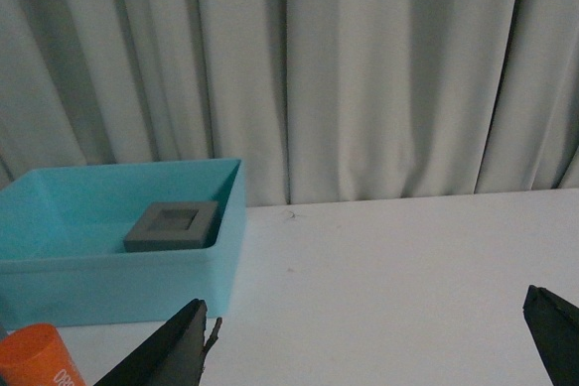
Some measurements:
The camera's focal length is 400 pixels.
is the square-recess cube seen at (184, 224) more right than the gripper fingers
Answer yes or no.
No
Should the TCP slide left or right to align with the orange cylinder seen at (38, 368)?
left
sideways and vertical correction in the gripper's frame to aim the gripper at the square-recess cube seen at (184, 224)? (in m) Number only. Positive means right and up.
[-0.174, -0.184]
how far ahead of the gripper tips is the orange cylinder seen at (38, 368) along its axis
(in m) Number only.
0.138
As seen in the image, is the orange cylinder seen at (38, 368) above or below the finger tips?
Below
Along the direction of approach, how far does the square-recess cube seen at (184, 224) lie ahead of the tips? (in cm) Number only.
33.7
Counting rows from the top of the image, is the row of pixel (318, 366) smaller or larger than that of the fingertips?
Larger
